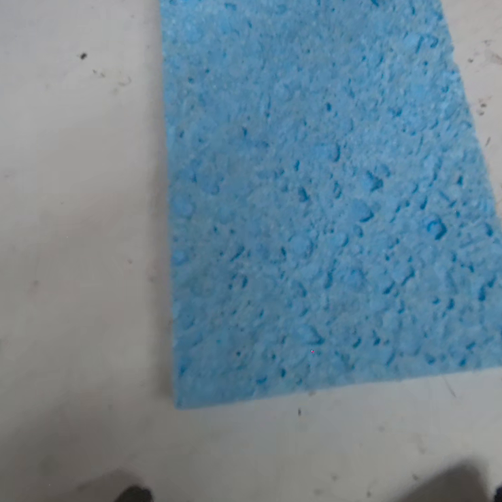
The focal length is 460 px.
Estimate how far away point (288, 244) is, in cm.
10.3
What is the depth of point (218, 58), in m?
0.118
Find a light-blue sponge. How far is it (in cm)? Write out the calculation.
Pixel: (344, 277)
Edges: (169, 175), (474, 134)
Apparent size = sqrt((474 - 169)**2 + (175 - 134)**2) = 308 px
Actual size ~ 7.3 cm
Depth = focal length * actual size / apparent size = 460 * 7.3 / 308 = 10.9 cm
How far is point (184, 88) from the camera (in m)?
0.116
